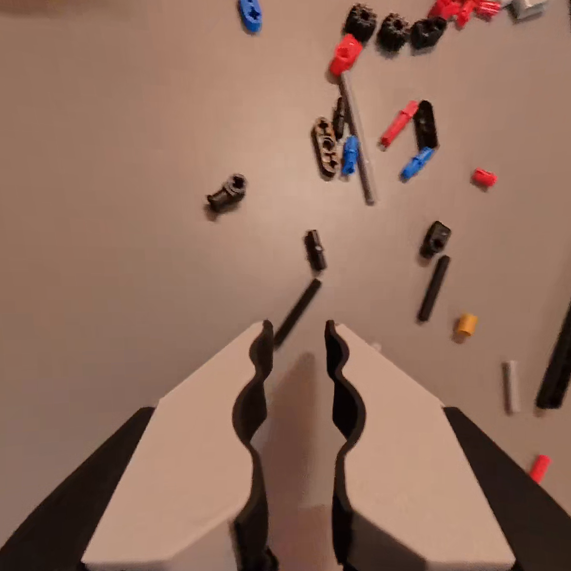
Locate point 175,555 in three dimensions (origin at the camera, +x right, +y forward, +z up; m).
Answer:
(-0.017, 0.057, -0.041)

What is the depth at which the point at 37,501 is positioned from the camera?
130 millimetres

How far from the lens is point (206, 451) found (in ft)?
0.253

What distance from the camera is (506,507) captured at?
6.4 centimetres

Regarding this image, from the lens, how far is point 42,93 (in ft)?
0.546

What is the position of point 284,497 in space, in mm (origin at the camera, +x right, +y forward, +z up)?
(0, 147, -82)

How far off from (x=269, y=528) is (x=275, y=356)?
0.066 m

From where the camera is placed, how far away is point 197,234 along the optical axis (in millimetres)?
166

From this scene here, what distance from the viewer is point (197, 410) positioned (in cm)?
8.9

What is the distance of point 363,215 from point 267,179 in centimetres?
4.3

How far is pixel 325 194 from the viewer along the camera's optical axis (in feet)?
0.601

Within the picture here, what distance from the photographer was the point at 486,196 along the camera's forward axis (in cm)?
20.2

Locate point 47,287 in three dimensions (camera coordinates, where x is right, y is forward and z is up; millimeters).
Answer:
(-82, 149, -3)

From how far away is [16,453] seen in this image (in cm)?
13.2
